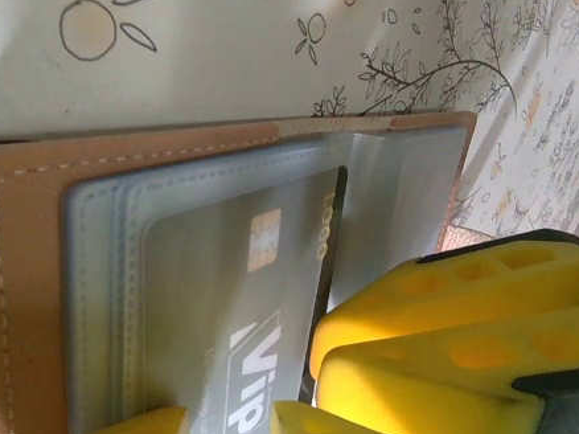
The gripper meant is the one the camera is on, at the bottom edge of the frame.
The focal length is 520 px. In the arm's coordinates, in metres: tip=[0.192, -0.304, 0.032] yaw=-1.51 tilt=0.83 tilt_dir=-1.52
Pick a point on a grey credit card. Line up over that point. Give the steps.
Grey credit card: at (231, 269)
Spot straight below the gripper: (193, 404)
Gap right in the picture ≈ 0.012 m
Gap up in the picture ≈ 0.025 m
Picture right, in the arm's axes = (cos(yaw), sin(yaw)) = (cos(-1.51), sin(-1.51)) = (0.061, -0.998)
Picture up, in the arm's axes = (-sin(yaw), cos(yaw)) = (0.998, 0.061)
Move = gap right × picture right + gap up × picture up = 0.012 × (0.061, -0.998) + 0.025 × (0.998, 0.061) = (0.026, -0.010) m
Goal = tip + move = (0.192, -0.304) + (0.026, -0.010) = (0.218, -0.314) m
Length of the move = √(0.026² + (-0.010)²) = 0.028 m
Lined up already (within 0.02 m)? 0.028 ≥ 0.02, so no
